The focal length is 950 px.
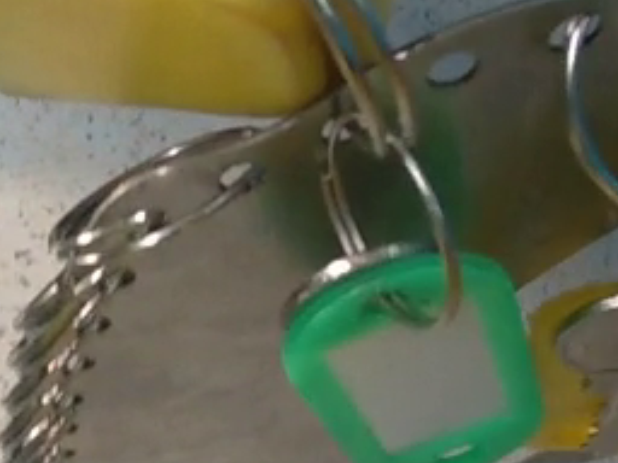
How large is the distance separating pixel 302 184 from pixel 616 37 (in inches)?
1.27

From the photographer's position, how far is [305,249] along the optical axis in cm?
8.9

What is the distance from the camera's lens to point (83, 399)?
0.368ft

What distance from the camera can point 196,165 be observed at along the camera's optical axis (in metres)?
0.084

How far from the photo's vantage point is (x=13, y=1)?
6.9cm

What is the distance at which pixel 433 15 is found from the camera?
0.375 metres

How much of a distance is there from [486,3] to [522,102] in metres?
0.304

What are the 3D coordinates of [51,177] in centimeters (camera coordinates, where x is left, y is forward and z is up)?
(9.2, 33.6, 1.9)

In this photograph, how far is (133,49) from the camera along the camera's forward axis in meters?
0.071

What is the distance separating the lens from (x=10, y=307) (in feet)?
1.011

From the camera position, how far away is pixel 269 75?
0.070 m

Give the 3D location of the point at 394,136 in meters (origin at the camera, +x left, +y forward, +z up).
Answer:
(-0.007, 0.076, 0.008)

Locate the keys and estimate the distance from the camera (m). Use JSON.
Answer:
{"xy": [66, 394], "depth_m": 0.112}

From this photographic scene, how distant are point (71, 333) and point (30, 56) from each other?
1.48 inches

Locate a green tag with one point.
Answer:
[411, 365]
